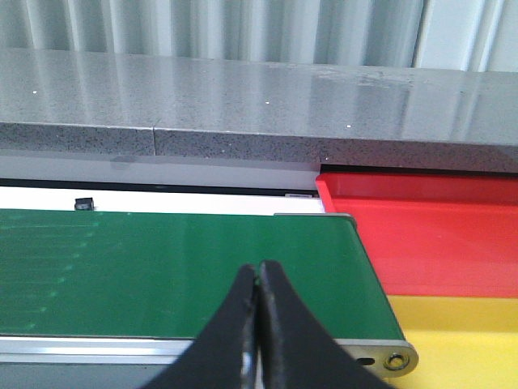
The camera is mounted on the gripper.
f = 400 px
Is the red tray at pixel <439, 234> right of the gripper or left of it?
right

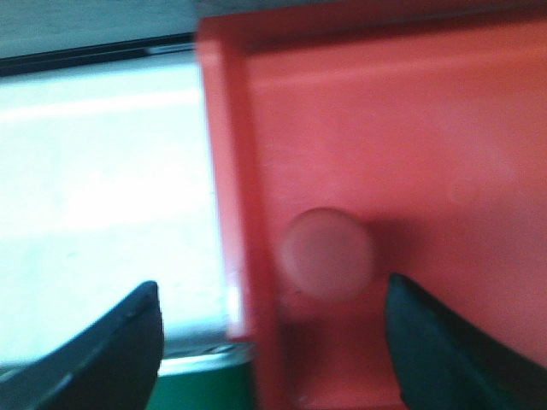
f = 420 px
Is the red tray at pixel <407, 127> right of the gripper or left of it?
right

